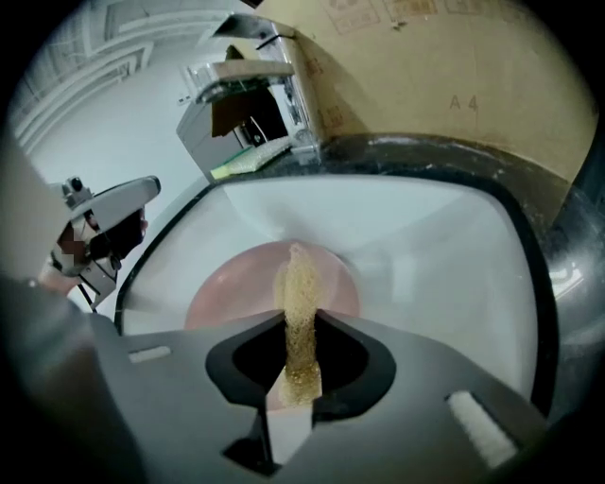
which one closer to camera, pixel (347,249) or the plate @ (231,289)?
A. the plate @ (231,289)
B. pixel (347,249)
B
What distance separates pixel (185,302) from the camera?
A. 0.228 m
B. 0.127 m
A
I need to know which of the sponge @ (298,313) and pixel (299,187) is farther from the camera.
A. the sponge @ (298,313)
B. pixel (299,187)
B
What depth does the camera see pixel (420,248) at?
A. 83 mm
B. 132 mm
B
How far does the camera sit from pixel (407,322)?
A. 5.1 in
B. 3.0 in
A
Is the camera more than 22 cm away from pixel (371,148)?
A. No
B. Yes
A
